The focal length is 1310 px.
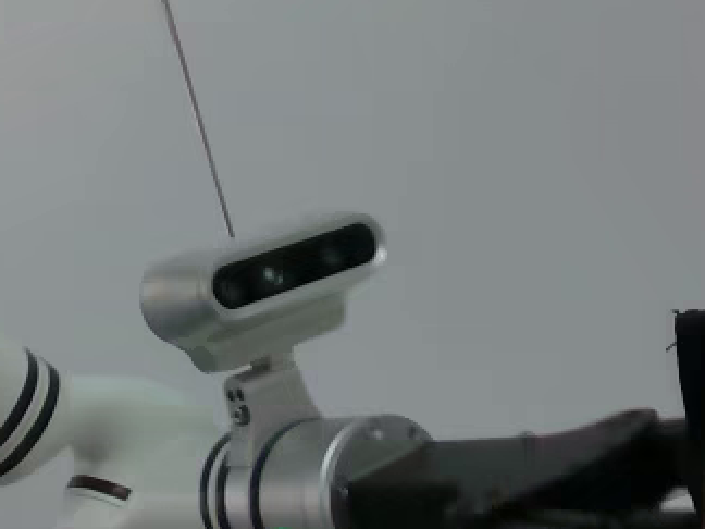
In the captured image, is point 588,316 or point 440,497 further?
point 588,316

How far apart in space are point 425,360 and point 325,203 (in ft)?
0.419

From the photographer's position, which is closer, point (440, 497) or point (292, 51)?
point (440, 497)

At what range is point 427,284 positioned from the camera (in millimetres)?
903

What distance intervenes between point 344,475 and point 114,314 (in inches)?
15.48

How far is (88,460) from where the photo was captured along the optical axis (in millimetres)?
590

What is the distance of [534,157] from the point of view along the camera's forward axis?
918 mm

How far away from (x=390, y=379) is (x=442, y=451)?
0.406 metres

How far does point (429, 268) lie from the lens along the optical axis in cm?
90.3

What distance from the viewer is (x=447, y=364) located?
907 mm

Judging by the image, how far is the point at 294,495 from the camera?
51.3cm

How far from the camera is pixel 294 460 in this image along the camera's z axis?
0.521 meters

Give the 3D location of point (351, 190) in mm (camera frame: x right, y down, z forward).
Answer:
(-1, -50, 891)

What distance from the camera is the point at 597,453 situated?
17.53 inches

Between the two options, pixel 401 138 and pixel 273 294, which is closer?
pixel 273 294

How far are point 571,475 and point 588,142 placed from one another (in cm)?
51.8

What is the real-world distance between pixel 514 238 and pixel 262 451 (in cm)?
41.6

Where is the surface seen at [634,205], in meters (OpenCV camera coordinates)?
(0.197, -0.041, 0.934)

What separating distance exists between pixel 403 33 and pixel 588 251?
0.199m

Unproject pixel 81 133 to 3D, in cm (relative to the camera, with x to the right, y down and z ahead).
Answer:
(-17.7, -8.5, 85.5)

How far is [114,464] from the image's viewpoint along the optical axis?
1.915 ft
